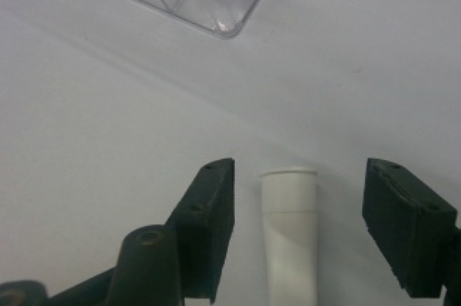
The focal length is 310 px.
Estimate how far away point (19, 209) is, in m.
0.175
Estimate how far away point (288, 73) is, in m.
0.166
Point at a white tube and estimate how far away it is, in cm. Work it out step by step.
Pixel: (291, 250)
Edge pixels: (266, 252), (317, 251)
Size in pixels = √((317 − 266)² + (252 − 251)²) = 51 px
Real size ≈ 2.4 cm
Distance from the camera = focal length × real size ÷ size in pixels = 310 × 2.4 ÷ 51 = 14.6 cm
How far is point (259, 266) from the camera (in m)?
0.148
